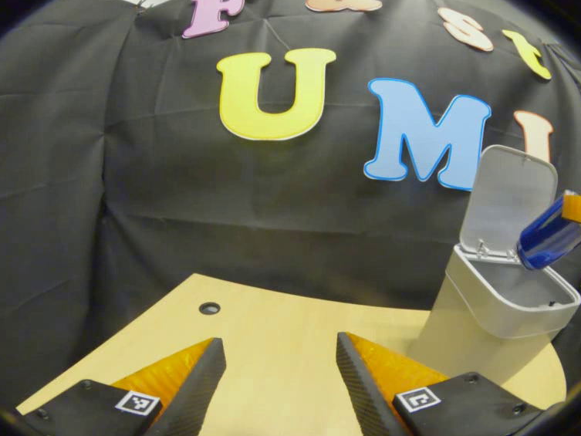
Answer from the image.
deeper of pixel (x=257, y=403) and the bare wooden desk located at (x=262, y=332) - the bare wooden desk located at (x=262, y=332)
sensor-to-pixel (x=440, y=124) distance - 54.8 cm
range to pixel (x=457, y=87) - 50.1 cm
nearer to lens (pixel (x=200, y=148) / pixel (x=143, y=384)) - pixel (x=143, y=384)
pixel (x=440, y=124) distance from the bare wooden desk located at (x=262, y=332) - 76.1 cm
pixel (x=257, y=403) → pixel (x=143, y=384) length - 35.4 cm
